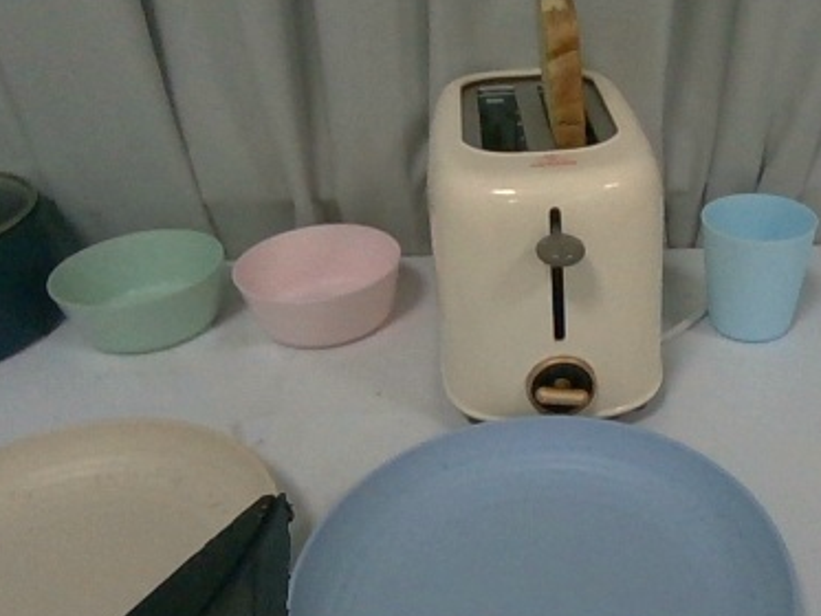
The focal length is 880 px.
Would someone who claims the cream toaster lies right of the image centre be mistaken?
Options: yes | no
no

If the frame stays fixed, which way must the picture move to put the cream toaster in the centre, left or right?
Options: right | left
left

